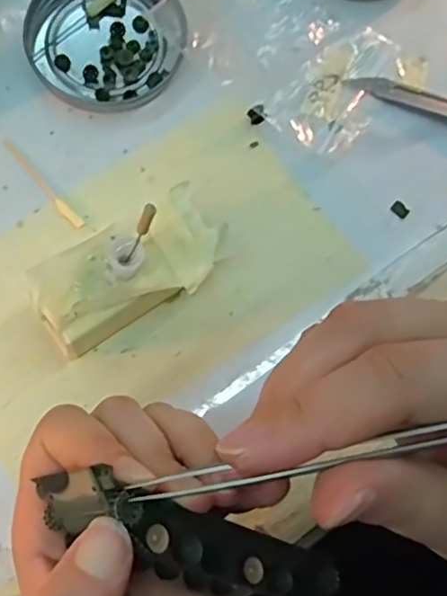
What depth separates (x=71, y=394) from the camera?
27.8cm

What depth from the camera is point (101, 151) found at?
31.3 centimetres

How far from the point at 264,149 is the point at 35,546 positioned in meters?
0.218

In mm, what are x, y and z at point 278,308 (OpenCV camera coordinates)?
(24, 6, 306)

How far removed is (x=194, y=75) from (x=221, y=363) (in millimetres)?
144

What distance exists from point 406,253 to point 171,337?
0.397 feet

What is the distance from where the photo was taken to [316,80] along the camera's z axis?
0.337 meters

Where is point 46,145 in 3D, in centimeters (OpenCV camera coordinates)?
(-8.8, -7.5, 30.9)

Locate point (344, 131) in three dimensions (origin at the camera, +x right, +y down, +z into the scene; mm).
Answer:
(57, -79, 331)

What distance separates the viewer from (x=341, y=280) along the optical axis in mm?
313

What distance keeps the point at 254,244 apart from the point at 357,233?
0.050 meters

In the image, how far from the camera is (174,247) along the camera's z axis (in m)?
0.269

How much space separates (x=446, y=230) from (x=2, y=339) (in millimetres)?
219

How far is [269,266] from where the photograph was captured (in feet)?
1.022

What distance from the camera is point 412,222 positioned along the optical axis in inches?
12.91

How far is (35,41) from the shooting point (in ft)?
1.059

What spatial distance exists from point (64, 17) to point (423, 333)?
26.2 cm

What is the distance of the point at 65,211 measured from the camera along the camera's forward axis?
0.300m
